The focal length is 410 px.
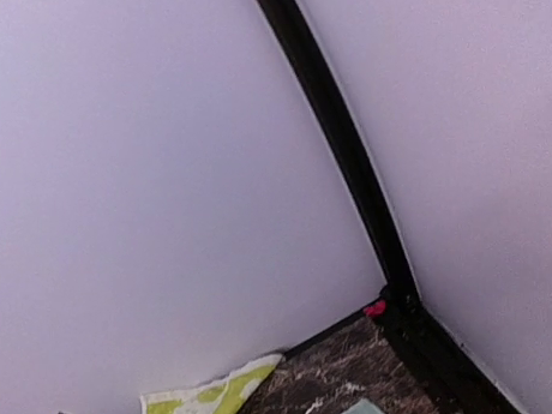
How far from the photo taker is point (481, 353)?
39.8 cm

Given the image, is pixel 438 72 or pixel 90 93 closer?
pixel 438 72

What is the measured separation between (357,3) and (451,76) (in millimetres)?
100

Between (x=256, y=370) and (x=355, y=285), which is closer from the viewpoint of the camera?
(x=256, y=370)

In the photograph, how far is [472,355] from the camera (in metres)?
0.43

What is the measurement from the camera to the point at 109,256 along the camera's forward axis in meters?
0.44

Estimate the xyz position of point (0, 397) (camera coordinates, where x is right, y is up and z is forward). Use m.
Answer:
(-0.406, -0.275, 0.464)

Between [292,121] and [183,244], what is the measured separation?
18.5cm

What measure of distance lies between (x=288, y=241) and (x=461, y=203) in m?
0.24

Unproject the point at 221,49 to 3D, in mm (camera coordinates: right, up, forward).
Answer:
(-55, 164, 404)

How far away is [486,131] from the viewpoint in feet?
0.74

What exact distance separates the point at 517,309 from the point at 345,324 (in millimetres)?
280

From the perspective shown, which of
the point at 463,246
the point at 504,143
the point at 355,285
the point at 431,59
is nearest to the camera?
the point at 504,143

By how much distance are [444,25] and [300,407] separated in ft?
1.32

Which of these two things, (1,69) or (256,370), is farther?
(256,370)

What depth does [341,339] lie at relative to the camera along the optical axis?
0.49 metres

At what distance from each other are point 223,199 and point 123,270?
145mm

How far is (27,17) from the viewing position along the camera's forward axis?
0.34m

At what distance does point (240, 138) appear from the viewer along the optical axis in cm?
44.0

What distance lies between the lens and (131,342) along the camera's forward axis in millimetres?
485

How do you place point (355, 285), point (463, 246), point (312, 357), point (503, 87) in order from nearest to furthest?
point (503, 87) → point (463, 246) → point (312, 357) → point (355, 285)

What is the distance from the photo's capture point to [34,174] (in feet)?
1.29

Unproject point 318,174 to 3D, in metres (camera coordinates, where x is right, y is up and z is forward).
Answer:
(0.049, 0.037, 0.473)
